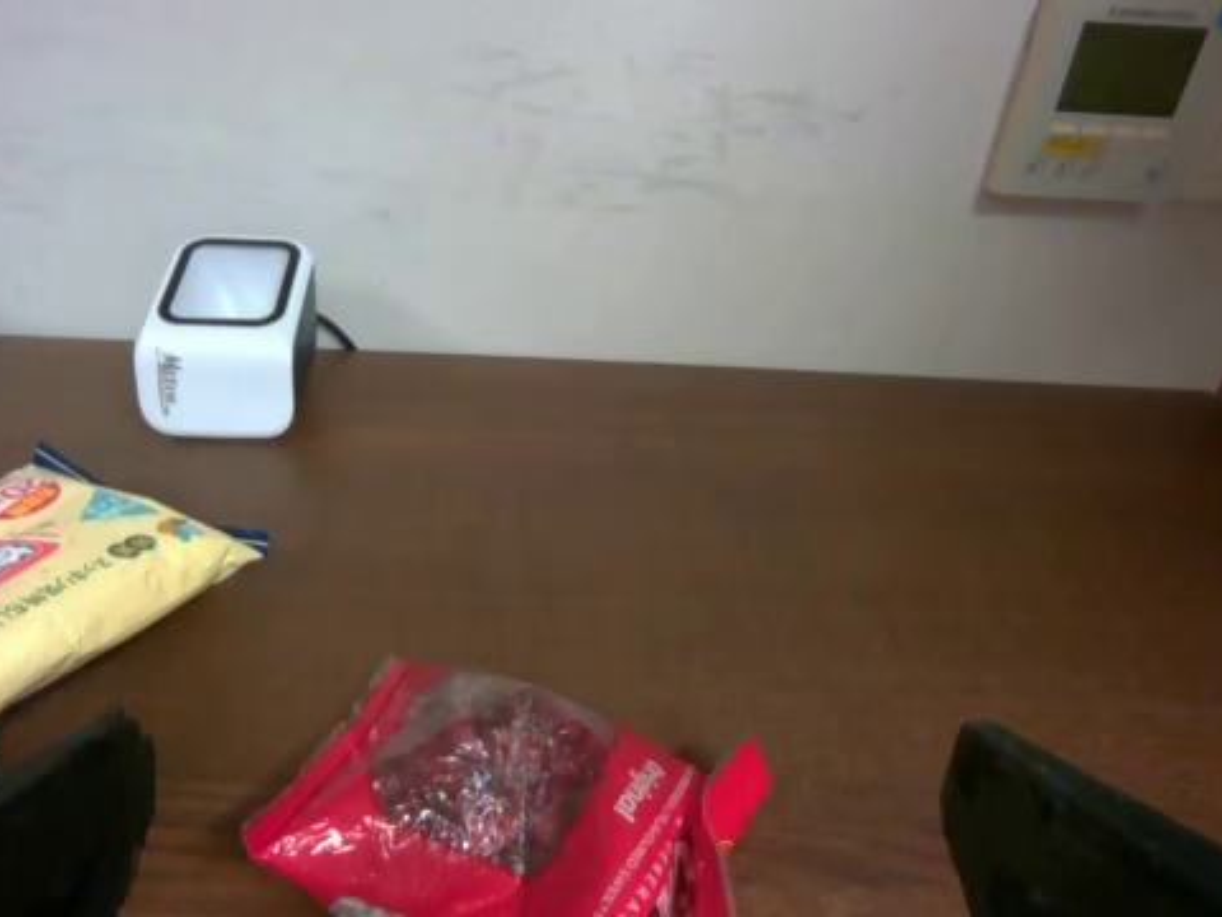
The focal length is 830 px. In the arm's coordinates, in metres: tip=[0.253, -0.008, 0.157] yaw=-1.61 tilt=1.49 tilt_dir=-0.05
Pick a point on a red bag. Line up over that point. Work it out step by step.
Red bag: at (482, 806)
Where the gripper would land: below the picture
Gap right in the picture ~ -0.012 m
Gap up in the picture ~ 0.099 m
Picture right, in the arm's axes = (cos(yaw), sin(yaw)) = (cos(-1.61), sin(-1.61)) = (-0.039, -0.999)
Picture up, in the arm's axes = (-sin(yaw), cos(yaw)) = (0.999, -0.039)
Move = gap right * picture right + gap up * picture up = -0.012 * (-0.039, -0.999) + 0.099 * (0.999, -0.039) = (0.099, 0.008) m
Goal = tip + move = (0.253, -0.008) + (0.099, 0.008) = (0.352, 0.000) m
Distance to move = sqrt(0.099**2 + 0.008**2) = 0.099 m
Lined up before moving (within 0.02 m)? 0.099 >= 0.02, so no
